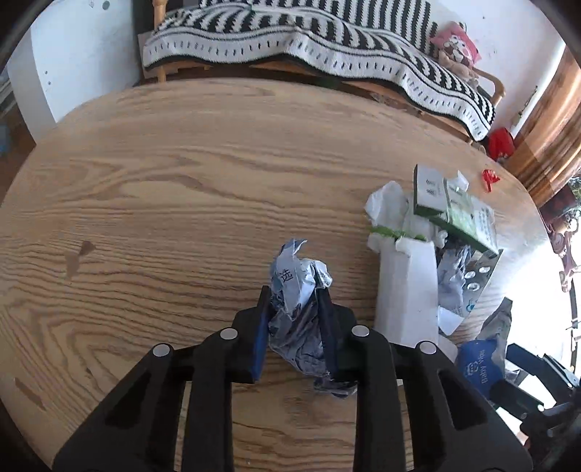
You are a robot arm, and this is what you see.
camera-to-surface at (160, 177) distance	6.5 inches.
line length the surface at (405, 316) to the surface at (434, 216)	3.2 inches.
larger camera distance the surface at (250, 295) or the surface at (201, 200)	The surface at (201, 200).
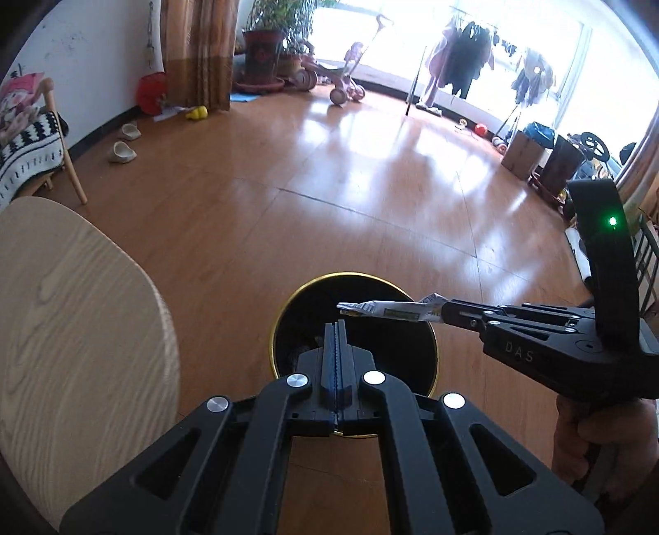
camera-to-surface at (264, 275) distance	25.9 inches.
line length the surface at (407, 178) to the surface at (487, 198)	21.6 inches.
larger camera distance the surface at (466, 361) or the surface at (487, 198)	The surface at (487, 198).
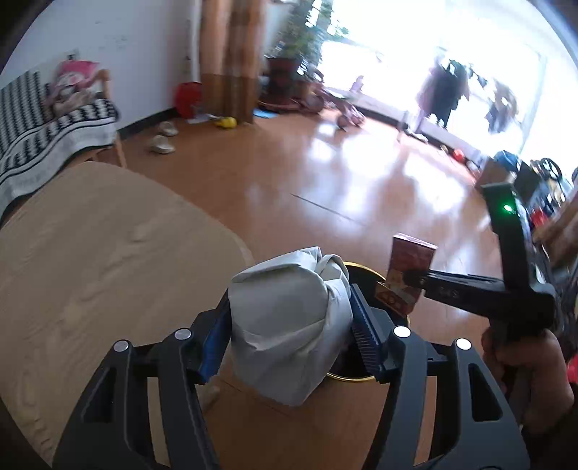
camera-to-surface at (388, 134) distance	86.1 inches.
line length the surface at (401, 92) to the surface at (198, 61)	95.9 inches.
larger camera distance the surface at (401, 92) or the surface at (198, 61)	The surface at (401, 92).
